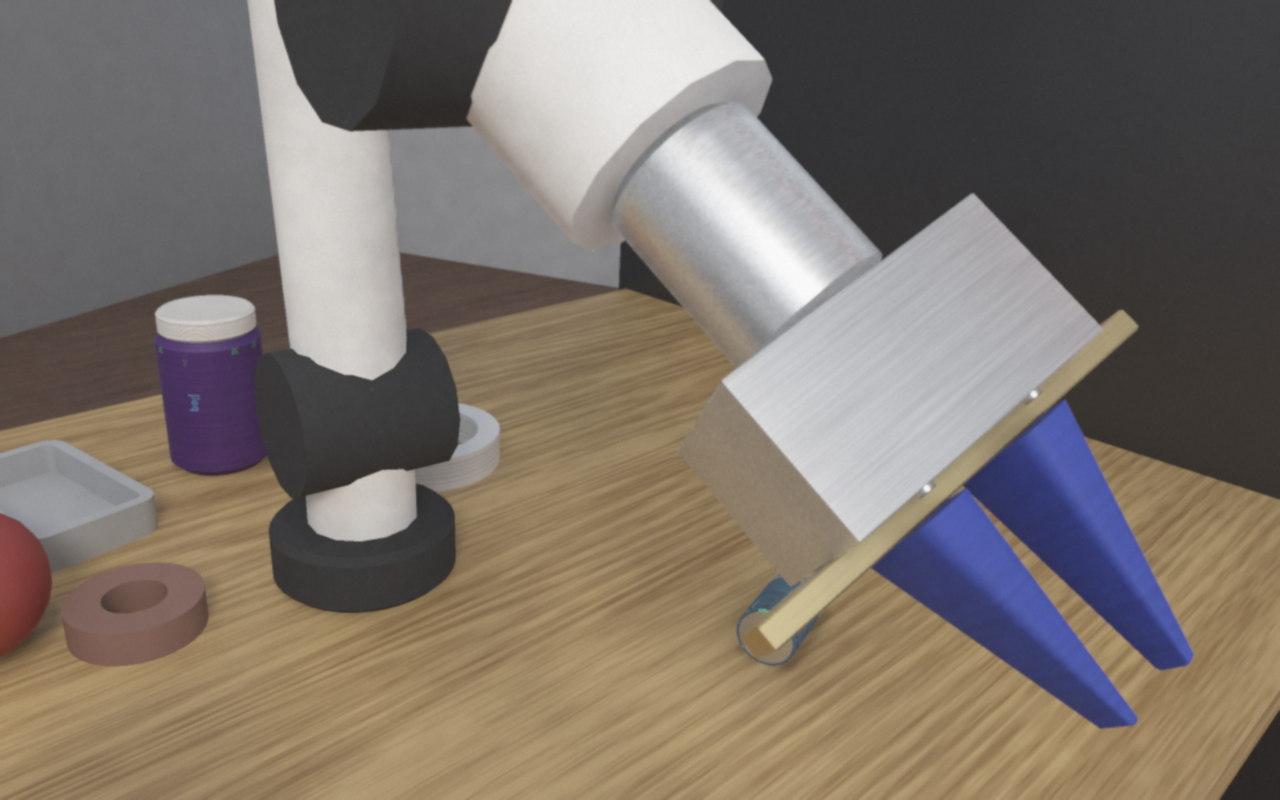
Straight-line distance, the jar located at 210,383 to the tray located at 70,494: 11.3 centimetres.
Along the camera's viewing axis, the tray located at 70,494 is 67.0 centimetres out.
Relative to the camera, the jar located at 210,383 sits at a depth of 68.0 centimetres.
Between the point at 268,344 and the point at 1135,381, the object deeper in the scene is the point at 268,344.
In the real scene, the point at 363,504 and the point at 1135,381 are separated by 59.6 centimetres, point to point.
